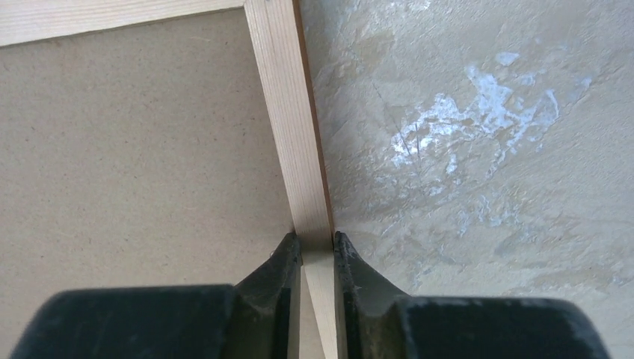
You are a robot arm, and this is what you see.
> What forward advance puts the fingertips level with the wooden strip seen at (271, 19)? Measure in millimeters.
28 mm
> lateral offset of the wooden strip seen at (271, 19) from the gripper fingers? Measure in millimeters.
left: 15 mm
